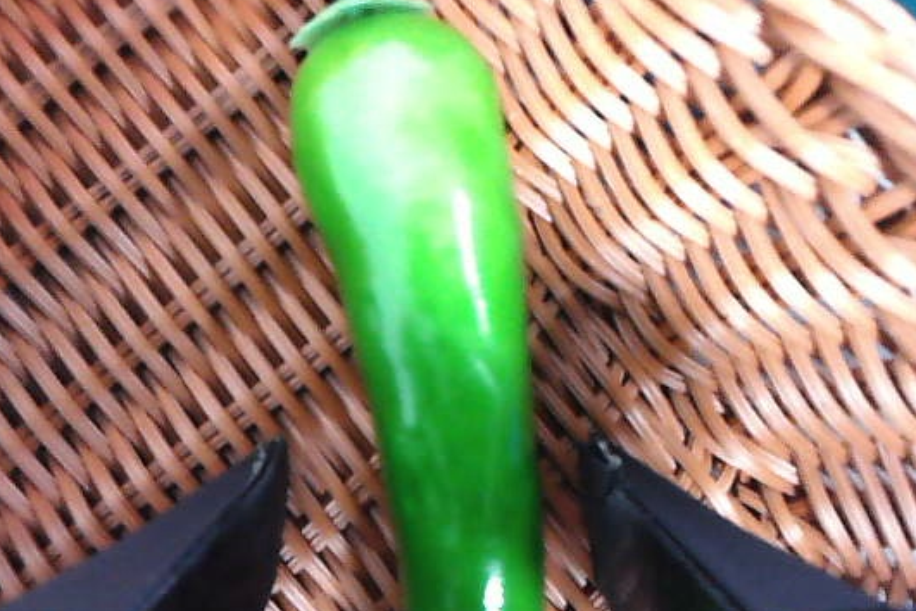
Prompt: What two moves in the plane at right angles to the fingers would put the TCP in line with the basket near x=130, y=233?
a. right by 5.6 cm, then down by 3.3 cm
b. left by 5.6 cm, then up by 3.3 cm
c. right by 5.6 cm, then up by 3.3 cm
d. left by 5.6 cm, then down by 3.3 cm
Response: b.

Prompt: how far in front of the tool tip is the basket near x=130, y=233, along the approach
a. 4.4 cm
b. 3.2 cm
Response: b.

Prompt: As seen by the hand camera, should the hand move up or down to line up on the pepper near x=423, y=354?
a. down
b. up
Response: b.

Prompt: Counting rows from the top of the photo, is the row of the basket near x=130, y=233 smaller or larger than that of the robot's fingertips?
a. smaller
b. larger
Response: a.

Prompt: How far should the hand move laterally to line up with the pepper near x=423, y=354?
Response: Left by 0.3 cm.

